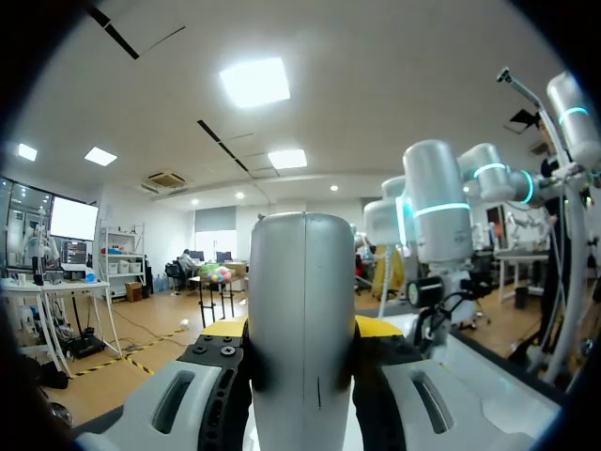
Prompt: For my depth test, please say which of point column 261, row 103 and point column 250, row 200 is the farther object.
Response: point column 250, row 200

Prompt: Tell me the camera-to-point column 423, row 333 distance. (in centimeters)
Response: 23cm

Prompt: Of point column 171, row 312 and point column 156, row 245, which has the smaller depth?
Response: point column 171, row 312

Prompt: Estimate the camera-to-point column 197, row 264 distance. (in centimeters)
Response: 454cm

